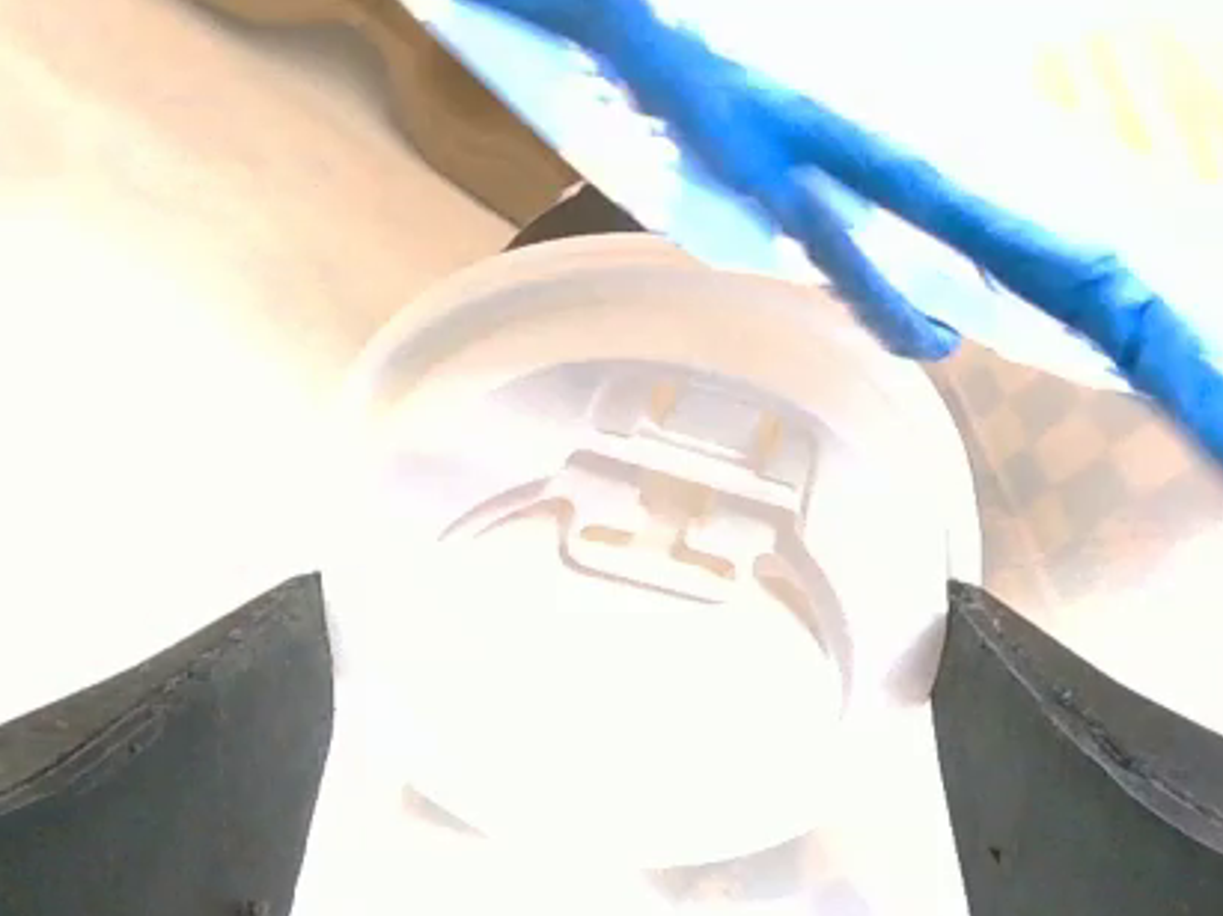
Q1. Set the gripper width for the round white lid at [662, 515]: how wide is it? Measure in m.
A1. 0.075m

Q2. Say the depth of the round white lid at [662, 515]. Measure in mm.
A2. 136mm

